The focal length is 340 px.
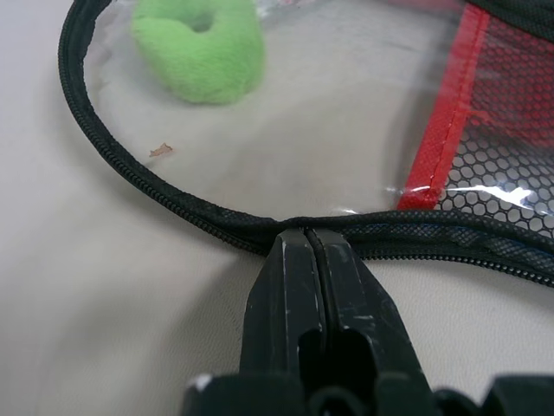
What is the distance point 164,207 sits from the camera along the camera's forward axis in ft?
0.353

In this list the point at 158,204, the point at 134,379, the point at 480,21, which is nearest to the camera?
the point at 134,379

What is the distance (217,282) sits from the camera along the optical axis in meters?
0.099

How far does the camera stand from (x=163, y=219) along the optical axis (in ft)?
0.357

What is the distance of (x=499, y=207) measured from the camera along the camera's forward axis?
9.6cm

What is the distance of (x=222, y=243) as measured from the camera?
10.4cm

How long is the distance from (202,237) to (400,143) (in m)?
0.075

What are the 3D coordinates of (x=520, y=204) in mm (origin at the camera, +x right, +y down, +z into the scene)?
(70, -2, 98)

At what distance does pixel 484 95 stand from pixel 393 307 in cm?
9.7

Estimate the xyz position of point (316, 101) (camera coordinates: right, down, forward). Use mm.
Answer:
(15, -42, 132)

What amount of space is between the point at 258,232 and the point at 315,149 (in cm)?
4.3

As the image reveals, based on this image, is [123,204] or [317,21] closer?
[123,204]

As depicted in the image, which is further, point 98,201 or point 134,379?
point 98,201

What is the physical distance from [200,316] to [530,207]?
0.099 m

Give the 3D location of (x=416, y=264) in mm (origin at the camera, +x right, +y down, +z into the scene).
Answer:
(39, 15, 96)

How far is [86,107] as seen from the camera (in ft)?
0.402

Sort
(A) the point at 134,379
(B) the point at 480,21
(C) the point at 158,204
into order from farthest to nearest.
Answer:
(B) the point at 480,21
(C) the point at 158,204
(A) the point at 134,379

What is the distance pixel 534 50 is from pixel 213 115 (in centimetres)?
13.0

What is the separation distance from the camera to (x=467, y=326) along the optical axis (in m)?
0.093

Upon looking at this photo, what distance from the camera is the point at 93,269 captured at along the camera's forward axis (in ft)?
0.333

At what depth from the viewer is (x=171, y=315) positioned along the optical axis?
0.094 m

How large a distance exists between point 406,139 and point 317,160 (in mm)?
33

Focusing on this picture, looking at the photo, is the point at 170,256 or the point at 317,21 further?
the point at 317,21
